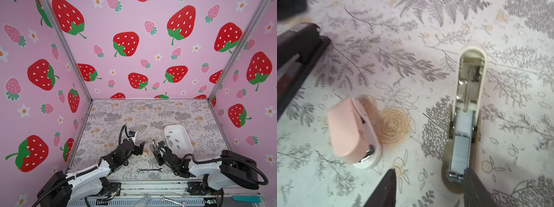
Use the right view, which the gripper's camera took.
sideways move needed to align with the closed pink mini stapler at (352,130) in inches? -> Left: 2.4 inches.
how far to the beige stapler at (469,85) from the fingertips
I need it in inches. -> 2.8 inches.
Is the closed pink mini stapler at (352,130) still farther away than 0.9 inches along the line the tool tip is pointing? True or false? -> True.
